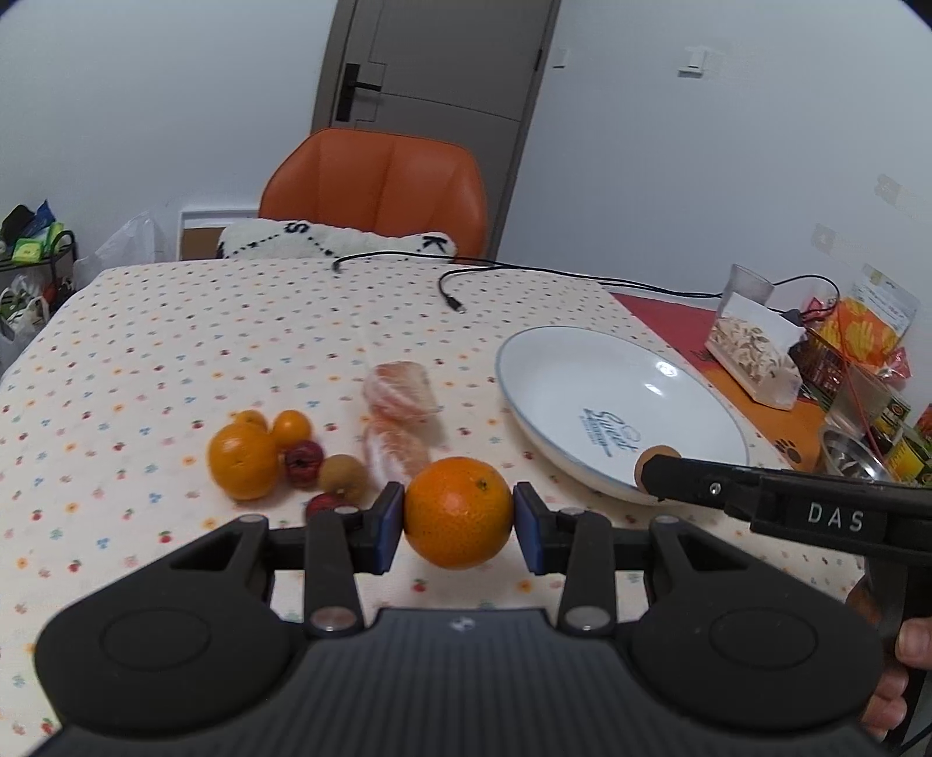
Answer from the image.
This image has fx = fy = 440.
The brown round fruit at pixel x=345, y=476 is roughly 26 millimeters across.
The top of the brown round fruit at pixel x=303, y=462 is 20 millimeters above the table.
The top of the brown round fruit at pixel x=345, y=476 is 24 millimeters above the table.
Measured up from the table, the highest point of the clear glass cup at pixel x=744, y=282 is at 121 millimeters.
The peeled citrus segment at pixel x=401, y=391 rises 35 millimeters from the table.
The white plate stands 39 millimeters high.
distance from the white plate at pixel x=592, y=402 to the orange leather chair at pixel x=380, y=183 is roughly 737 millimeters
